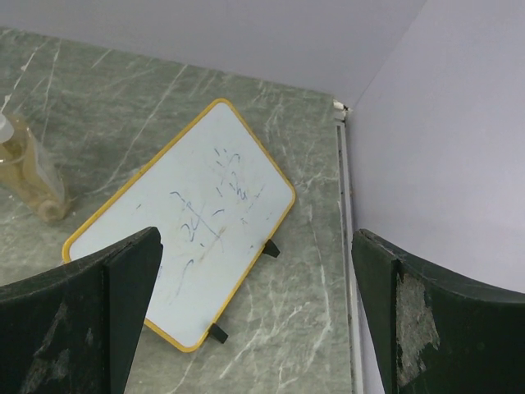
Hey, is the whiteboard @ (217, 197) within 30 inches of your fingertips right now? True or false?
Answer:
True
